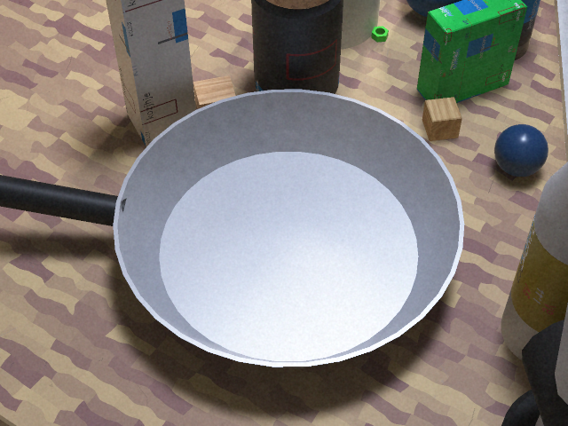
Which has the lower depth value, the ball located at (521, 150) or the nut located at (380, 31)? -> ball
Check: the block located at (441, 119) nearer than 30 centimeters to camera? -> no
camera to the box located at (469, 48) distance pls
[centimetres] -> 75.3
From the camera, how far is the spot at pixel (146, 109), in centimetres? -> 74.1
